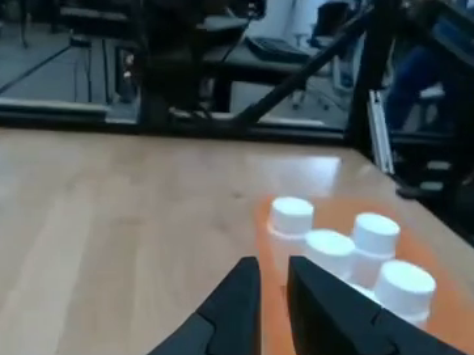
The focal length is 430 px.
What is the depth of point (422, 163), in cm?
79.1
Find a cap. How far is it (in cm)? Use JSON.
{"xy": [375, 228], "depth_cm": 33.6}
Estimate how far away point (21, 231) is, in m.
0.402
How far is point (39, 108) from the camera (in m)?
0.701
